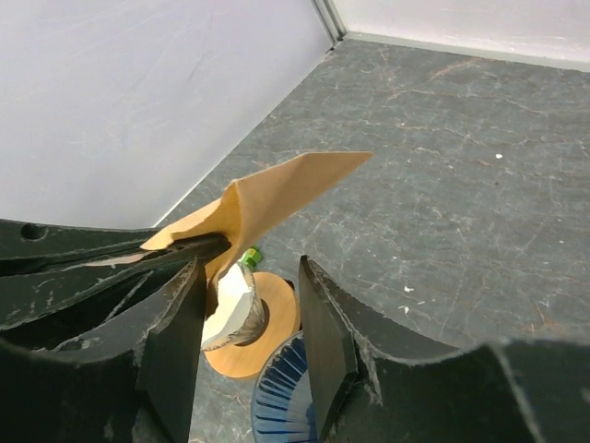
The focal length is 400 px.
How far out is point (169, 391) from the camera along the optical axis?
0.079 m

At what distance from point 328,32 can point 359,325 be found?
0.939 metres

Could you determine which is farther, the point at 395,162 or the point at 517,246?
the point at 395,162

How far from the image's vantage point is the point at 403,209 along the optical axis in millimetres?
535

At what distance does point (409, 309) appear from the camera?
45.4 cm

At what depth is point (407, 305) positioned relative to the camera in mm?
458

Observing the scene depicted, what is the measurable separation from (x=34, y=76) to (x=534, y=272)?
781 mm

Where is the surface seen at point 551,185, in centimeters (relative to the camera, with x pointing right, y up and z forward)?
(27.8, 4.0, 46.0)

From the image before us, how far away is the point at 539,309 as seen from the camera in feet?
1.300

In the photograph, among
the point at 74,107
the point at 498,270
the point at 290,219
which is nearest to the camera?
the point at 498,270

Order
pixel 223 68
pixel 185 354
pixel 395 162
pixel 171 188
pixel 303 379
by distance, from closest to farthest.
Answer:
pixel 185 354
pixel 303 379
pixel 395 162
pixel 223 68
pixel 171 188

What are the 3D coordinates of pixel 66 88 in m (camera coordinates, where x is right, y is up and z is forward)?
(-0.411, 0.241, 0.679)

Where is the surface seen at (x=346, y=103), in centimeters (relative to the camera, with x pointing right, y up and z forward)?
(9.0, 21.0, 72.6)

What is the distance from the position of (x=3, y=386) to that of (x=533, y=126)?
1.931ft

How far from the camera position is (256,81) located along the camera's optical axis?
0.876 meters

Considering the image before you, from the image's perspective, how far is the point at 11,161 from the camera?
679 millimetres

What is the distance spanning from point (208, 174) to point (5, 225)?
0.684m

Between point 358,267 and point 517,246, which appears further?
point 358,267

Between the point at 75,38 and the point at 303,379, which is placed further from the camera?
the point at 75,38

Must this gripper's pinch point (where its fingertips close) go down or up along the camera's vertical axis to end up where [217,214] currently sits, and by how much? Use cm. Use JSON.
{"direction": "up", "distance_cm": 2.0}

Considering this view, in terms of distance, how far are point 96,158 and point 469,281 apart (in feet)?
2.263

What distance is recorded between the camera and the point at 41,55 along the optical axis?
2.085 ft

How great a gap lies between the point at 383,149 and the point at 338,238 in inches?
6.30

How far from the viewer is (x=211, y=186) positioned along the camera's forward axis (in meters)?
0.788

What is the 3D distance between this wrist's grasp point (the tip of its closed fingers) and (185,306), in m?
0.050

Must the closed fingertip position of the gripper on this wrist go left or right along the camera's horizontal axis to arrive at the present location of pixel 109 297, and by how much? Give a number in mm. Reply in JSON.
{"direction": "left", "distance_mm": 64}

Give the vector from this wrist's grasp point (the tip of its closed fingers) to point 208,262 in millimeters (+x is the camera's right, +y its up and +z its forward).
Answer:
(-22, -1, 25)
